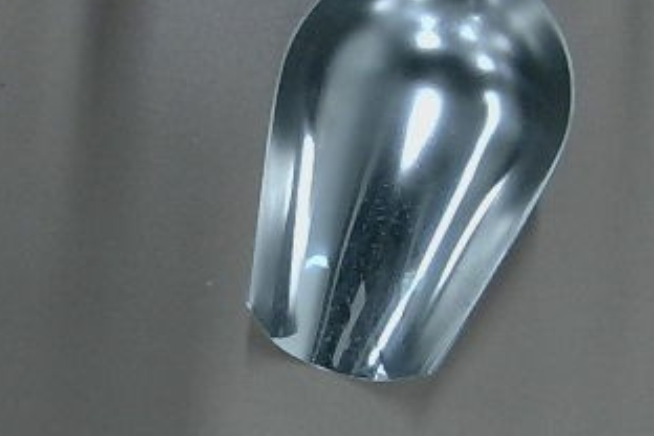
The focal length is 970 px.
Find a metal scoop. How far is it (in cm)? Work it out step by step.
Pixel: (426, 89)
Endpoints: (297, 30), (571, 85)
Span in pixels = sqrt((571 - 297)^2 + (85 - 30)^2) = 279 px
Real span: about 9.1 cm
Distance = focal length * real span / span in pixels = 970 * 9.1 / 279 = 31.6 cm
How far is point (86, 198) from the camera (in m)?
0.37
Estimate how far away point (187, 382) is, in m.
0.36
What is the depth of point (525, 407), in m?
0.35
